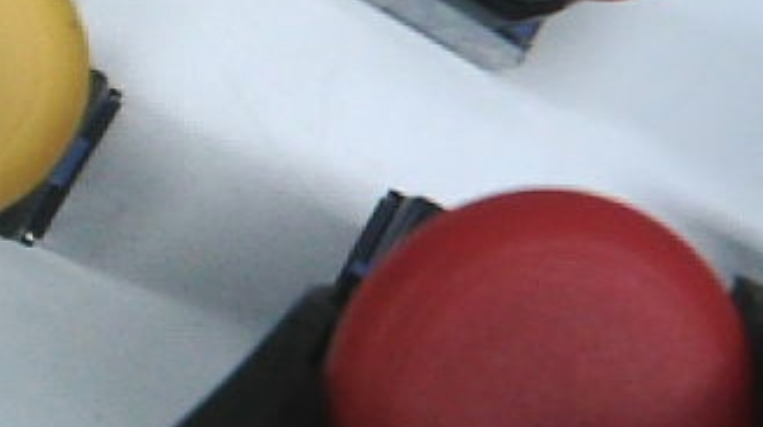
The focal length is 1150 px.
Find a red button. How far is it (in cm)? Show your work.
Position in the image: (542, 365)
Endpoints: (332, 425), (750, 425)
Size in the image = 750 − 332 = 418 px
Actual size ≈ 3.4 cm
Distance = focal length × actual size ÷ size in the image = 1150 × 3.4 ÷ 418 = 9.4 cm
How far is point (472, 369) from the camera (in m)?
0.096
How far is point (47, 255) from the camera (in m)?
0.207
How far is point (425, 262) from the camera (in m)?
0.101
